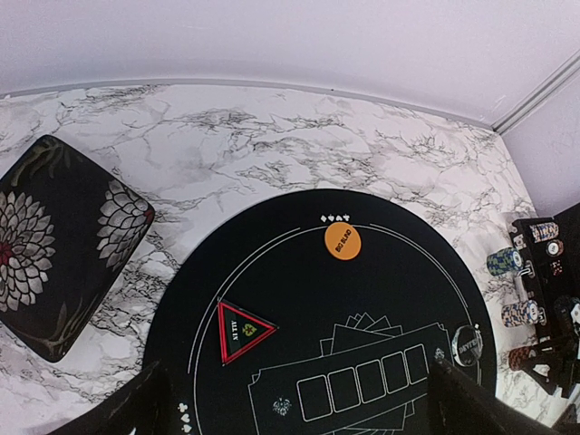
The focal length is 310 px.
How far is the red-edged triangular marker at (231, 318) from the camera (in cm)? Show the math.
True span ~ 5.7 cm
Opposite edges: (219, 301), (252, 347)
Span in pixels = sqrt((252 - 219)**2 + (347 - 301)**2) = 57 px
Distance = focal length * true span / span in pixels = 310 * 5.7 / 57 = 31.0 cm
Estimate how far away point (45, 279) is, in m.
0.235
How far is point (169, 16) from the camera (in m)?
0.316
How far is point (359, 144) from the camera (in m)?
0.456
